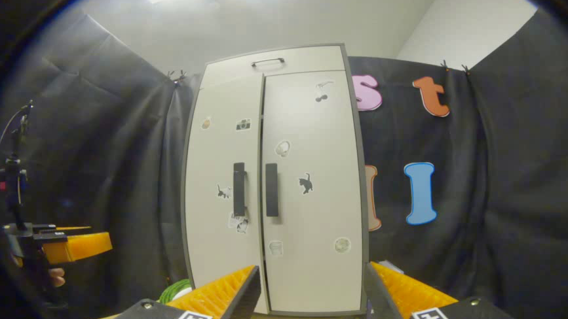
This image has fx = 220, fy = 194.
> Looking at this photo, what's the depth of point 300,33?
Roughly 176.4 centimetres.
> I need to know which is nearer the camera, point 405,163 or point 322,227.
Point 322,227.
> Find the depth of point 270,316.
Roughly 52.3 centimetres.
